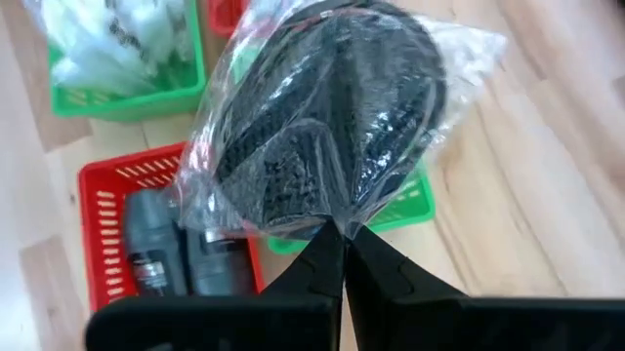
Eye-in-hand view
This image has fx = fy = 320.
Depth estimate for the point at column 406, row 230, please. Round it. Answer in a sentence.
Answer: The camera depth at the point at column 406, row 230 is 26 cm.
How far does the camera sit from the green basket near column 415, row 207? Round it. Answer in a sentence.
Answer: Along the camera's viewing axis, the green basket near column 415, row 207 is 22 cm out.
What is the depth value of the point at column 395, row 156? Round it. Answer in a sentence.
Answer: In this image, the depth of the point at column 395, row 156 is roughly 10 cm.
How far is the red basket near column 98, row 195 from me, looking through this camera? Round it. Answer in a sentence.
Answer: From where the picture was taken, the red basket near column 98, row 195 is about 23 cm away.
